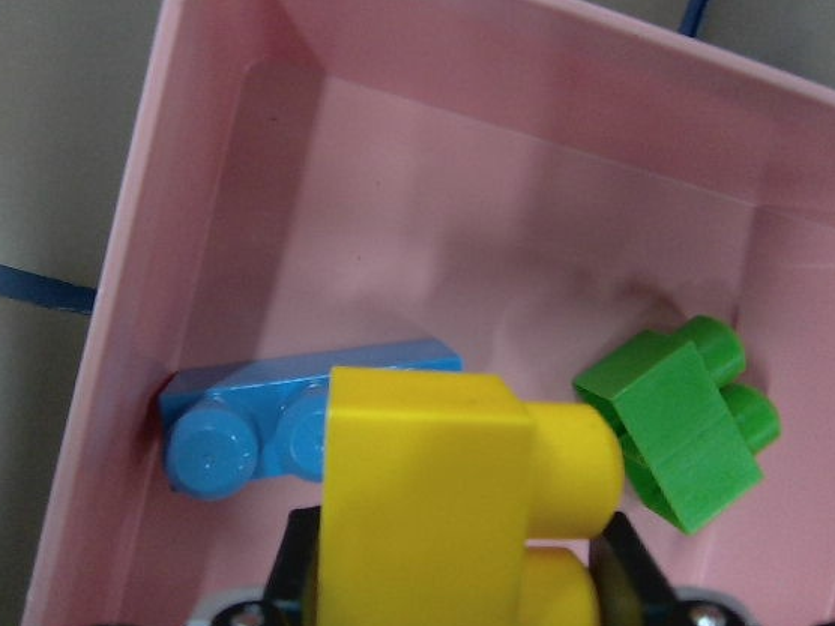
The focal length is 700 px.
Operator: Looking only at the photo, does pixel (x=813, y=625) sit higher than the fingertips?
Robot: no
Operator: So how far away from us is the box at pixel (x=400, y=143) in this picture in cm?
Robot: 25.6 centimeters
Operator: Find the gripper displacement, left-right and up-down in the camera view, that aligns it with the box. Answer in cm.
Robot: 1.8 centimeters to the left; 10.0 centimeters up
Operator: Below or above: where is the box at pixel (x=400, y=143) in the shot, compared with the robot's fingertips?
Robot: above
